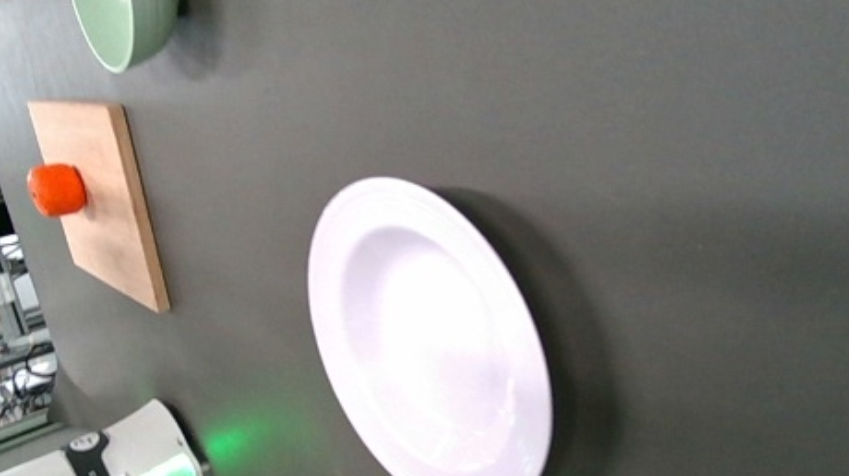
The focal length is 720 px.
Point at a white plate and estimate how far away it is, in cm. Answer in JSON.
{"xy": [429, 347], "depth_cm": 46.4}
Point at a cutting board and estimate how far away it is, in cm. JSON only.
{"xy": [80, 135], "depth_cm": 84.6}
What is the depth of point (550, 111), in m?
0.34
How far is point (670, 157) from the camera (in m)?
0.30
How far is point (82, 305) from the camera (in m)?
1.17
